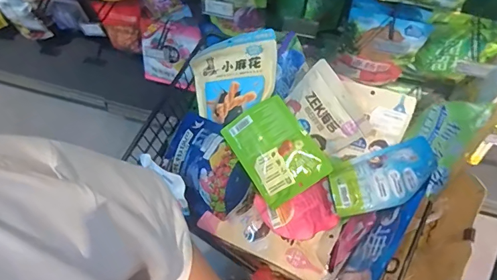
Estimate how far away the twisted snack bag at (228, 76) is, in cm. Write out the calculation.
Endpoints: (228, 38), (228, 122)
Real span ≈ 17.8 cm
Span in the image = 122 - 38 = 84 px
Focal length ≈ 400 px
Depth = focal length * real span / span in the image = 400 * 17.8 / 84 = 84.8 cm
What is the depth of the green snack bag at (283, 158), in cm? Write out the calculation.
Endpoints: (249, 108), (305, 190)
Real span ≈ 17.7 cm
Span in the image = sqrt((305 - 249)^2 + (190 - 108)^2) = 99 px
Depth = focal length * real span / span in the image = 400 * 17.7 / 99 = 71.5 cm
